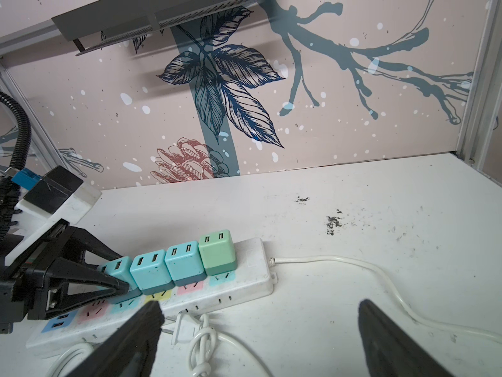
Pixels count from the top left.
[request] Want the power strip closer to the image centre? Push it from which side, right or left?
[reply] left
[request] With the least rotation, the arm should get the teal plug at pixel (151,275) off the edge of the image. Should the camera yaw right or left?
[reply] right
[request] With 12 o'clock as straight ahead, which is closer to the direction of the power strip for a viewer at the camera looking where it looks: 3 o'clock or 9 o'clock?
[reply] 9 o'clock
